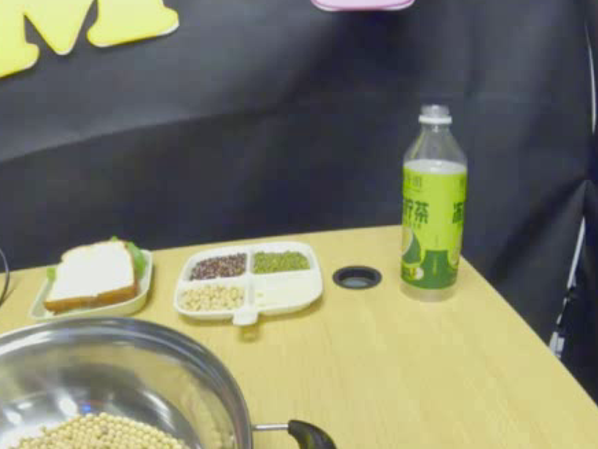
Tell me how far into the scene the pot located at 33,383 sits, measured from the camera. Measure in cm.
27.4 centimeters
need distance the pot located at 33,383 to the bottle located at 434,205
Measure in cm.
39.4 centimeters
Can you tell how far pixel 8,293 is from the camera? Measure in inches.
20.5 inches
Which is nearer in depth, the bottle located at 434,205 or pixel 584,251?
The bottle located at 434,205
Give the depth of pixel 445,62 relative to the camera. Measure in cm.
70.3 centimeters
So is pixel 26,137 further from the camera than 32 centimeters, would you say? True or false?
True
